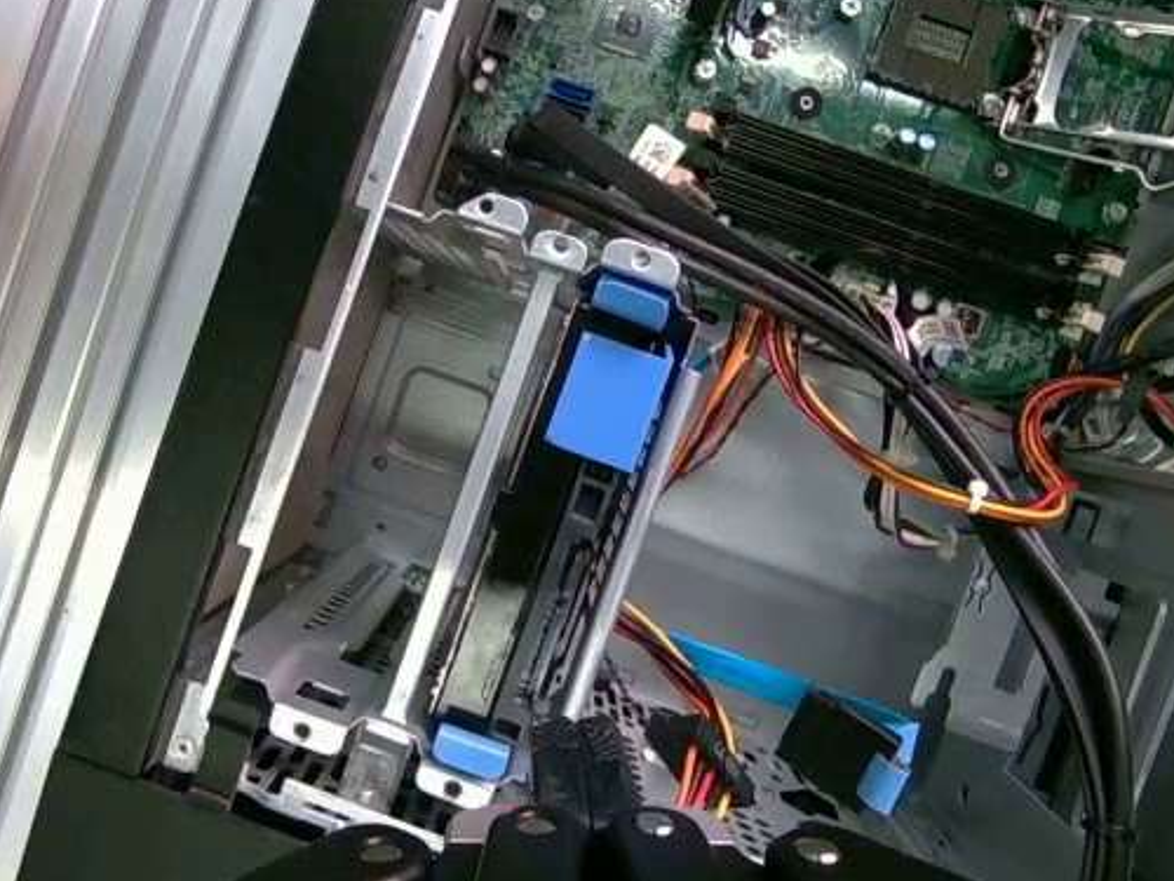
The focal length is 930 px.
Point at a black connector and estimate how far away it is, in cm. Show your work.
Location: (672, 734)
Edge pixels: (661, 709), (739, 804)
Size in the image = sqrt((739 - 661)^2 + (804 - 709)^2) = 123 px
Real size ≈ 2.6 cm
Distance from the camera = focal length * real size / size in the image = 930 * 2.6 / 123 = 19.7 cm
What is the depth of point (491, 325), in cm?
36.0
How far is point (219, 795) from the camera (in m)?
0.196
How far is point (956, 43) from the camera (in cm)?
33.6
